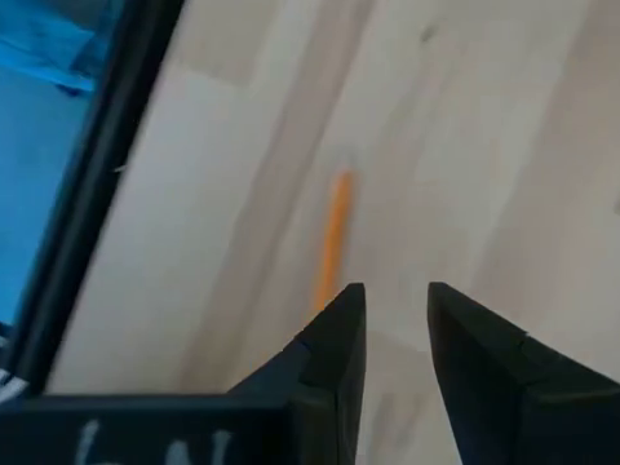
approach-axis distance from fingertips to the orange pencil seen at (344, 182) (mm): 108
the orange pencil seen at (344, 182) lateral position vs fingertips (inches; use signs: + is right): -0.8
